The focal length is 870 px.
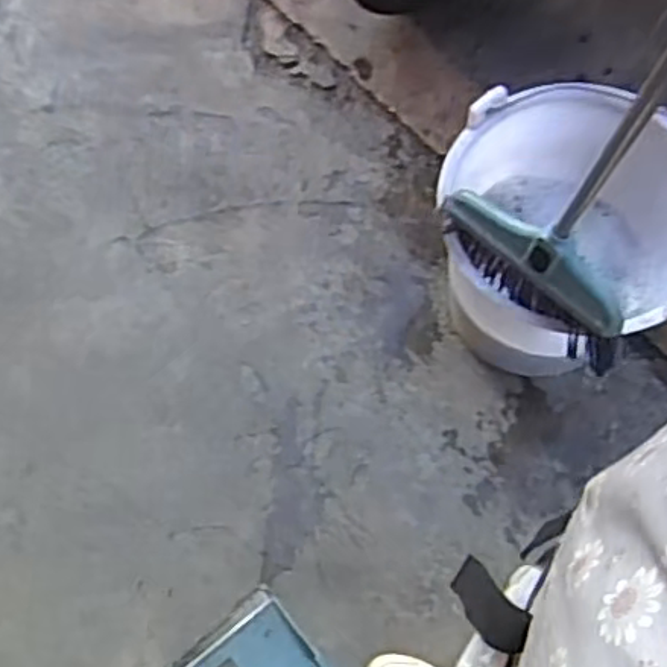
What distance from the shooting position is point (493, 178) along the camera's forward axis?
1395mm

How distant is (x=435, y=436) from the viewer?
1390mm

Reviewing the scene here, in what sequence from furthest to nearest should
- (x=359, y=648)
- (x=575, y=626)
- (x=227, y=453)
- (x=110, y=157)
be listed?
(x=110, y=157), (x=227, y=453), (x=359, y=648), (x=575, y=626)

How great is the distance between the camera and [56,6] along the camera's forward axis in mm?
1692

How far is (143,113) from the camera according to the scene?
5.317ft

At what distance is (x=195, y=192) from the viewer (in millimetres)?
1571

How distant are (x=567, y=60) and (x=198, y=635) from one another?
3.900 ft

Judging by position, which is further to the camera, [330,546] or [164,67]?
[164,67]

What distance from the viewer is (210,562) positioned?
4.299 ft

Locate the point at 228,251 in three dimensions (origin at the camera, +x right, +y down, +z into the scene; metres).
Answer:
(-0.185, -0.142, 1.529)

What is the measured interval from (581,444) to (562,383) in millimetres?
100

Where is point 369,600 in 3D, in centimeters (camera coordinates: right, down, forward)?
(5.6, 40.5, 129.3)

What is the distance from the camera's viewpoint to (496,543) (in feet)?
4.378

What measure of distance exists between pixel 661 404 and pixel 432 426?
0.358 meters

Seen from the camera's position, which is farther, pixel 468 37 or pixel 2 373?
pixel 468 37

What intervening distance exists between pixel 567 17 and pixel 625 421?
73.8cm

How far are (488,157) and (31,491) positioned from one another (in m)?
0.879

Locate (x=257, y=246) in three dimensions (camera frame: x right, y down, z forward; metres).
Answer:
(-0.134, -0.150, 1.532)

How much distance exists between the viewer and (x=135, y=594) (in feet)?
4.215

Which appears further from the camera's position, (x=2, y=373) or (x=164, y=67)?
(x=164, y=67)

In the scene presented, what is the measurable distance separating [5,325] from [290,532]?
601 mm

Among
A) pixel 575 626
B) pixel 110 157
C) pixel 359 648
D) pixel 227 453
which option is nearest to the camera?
pixel 575 626

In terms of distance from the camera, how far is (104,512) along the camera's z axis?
1.333 m
